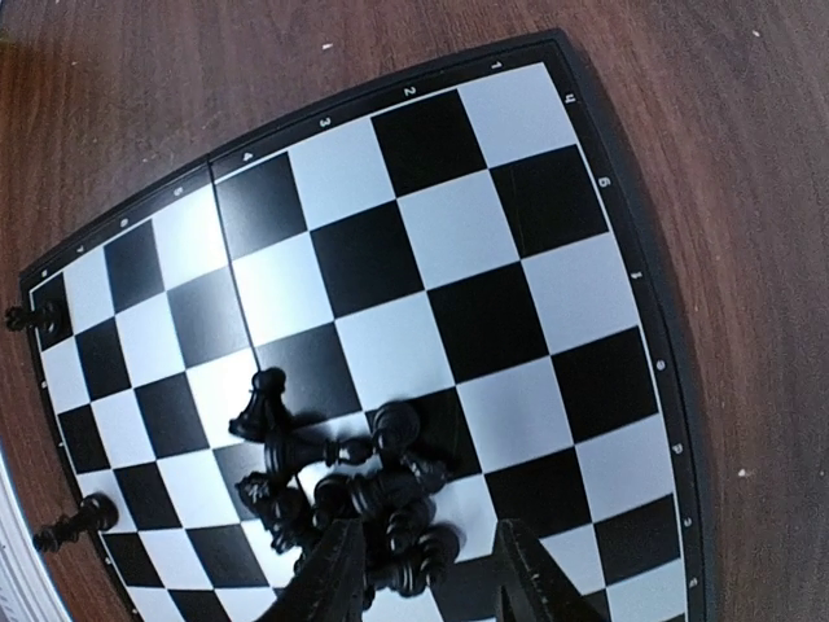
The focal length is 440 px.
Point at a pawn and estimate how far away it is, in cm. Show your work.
Location: (395, 424)
Opposite edges: (396, 402), (396, 454)
Apparent size = 454 - 402 = 52 px
True size ≈ 1.7 cm
Depth = focal length × true size / apparent size = 440 × 1.7 / 52 = 14.4 cm
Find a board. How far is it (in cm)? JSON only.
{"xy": [433, 240], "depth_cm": 13.9}
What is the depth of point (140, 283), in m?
0.153
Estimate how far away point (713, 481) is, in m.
0.143
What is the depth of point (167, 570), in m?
0.154
